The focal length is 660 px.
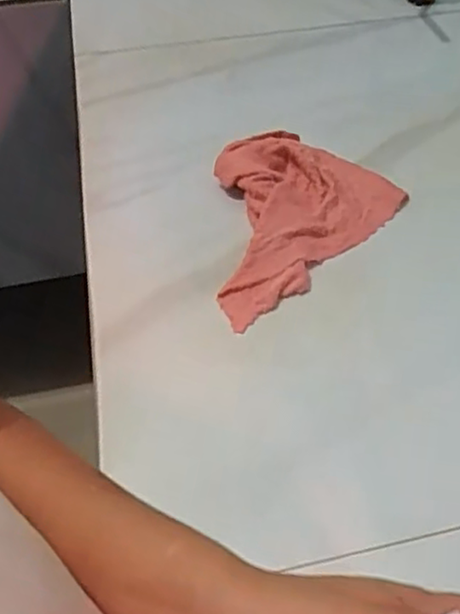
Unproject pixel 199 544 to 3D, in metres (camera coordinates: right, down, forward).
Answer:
(-0.013, 0.107, 0.299)

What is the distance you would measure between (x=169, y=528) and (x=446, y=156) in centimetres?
48.8

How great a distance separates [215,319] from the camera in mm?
524

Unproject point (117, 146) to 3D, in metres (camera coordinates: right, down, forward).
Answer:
(-0.114, -0.164, 0.678)

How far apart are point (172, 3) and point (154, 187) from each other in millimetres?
517

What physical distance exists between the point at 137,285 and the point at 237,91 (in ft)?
0.999

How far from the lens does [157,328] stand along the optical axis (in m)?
0.516

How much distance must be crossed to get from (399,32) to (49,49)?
45.3cm

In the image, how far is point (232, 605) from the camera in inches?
10.75

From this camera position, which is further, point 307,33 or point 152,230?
point 307,33

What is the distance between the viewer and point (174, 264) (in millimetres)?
562

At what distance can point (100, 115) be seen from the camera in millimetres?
698

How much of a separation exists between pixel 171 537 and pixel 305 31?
67.1cm

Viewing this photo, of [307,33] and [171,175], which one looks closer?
[171,175]

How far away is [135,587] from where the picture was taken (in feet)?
0.968

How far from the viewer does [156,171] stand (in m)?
0.648

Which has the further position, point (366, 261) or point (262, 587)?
point (366, 261)

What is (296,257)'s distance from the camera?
0.547 meters

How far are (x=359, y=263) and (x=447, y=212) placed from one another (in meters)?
0.105

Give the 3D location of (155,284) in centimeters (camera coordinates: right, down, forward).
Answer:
(-6.0, -1.9, 54.7)

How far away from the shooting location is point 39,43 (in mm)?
878

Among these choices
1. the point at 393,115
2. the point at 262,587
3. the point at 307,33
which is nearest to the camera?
the point at 262,587

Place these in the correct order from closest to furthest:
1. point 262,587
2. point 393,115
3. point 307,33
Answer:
point 262,587 < point 393,115 < point 307,33
